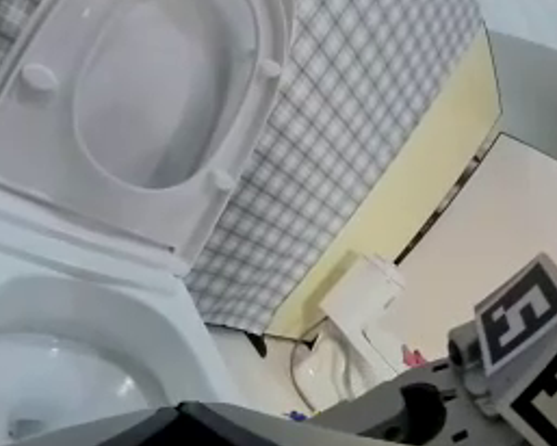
How far from the camera would you say point [61, 304] is? 34.4 centimeters.
How far from the camera would you say point [98, 276] is? 36.7 centimeters.
How far from the camera would you say point [443, 200] is? 196.5 centimeters.
How far from the camera would you say point [204, 111] is? 50.2 centimeters.
How far from the camera would you say point [252, 191] is? 96.7 centimeters.
How far from the camera would you say point [443, 395] is? 21.2 centimeters.
